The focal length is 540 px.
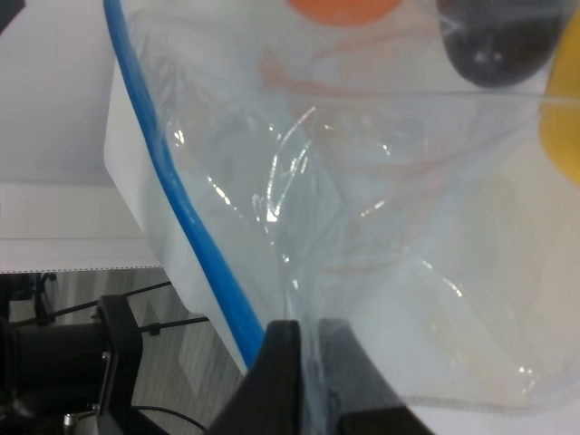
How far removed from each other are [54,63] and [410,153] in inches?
28.44

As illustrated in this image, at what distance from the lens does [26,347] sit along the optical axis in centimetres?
57.5

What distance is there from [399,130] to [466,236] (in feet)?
0.270

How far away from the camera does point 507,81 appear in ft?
0.927

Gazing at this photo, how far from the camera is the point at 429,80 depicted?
1.072 ft

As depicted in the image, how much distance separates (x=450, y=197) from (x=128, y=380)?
45.0cm

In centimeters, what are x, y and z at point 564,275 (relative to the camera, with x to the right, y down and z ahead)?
(12.5, 2.4, 25.0)

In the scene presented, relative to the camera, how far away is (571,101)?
25.0cm

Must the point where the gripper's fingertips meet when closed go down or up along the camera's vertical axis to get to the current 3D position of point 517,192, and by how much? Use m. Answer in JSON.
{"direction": "up", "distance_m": 0.045}

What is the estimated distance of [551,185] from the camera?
264 mm

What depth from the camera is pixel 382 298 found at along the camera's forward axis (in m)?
0.331

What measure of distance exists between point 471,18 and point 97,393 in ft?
0.868

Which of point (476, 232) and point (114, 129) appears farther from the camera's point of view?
point (114, 129)

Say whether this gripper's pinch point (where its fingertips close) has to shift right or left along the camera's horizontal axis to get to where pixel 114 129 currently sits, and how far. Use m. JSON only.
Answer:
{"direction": "left", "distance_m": 0.284}

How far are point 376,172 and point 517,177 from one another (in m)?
0.089

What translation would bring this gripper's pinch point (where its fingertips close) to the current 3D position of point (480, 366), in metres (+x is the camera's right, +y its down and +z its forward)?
(0.092, 0.042, 0.157)

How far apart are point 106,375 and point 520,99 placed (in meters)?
0.247

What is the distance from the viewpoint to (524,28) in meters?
0.268

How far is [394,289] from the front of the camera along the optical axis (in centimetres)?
32.5

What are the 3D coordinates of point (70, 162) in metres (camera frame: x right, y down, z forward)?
(-0.395, -0.106, 0.998)

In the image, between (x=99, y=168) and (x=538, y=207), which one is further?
(x=99, y=168)

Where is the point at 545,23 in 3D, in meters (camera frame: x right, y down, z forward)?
(0.122, -0.094, 0.261)

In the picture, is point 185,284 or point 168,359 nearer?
point 185,284

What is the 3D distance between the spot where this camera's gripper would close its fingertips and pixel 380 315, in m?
0.218

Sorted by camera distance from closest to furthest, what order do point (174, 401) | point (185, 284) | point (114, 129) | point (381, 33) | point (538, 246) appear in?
point (538, 246), point (381, 33), point (185, 284), point (114, 129), point (174, 401)

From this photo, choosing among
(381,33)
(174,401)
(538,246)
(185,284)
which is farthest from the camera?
(174,401)

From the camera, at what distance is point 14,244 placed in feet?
5.224
